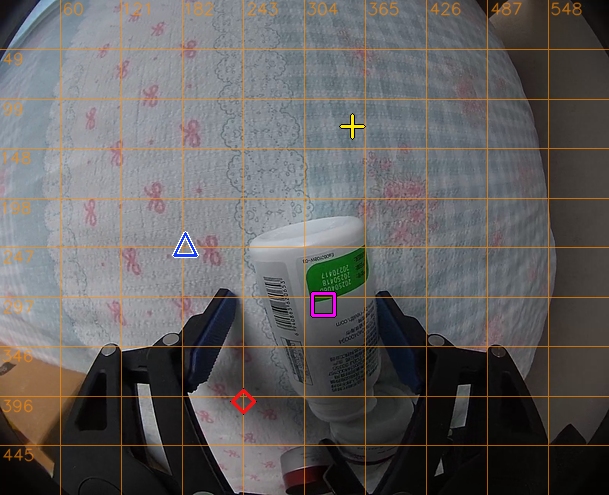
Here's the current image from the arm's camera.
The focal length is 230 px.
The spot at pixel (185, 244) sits 10 centimetres from the camera.
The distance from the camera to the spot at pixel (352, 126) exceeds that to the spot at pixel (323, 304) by 4 centimetres.
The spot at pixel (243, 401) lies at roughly 11 centimetres from the camera.
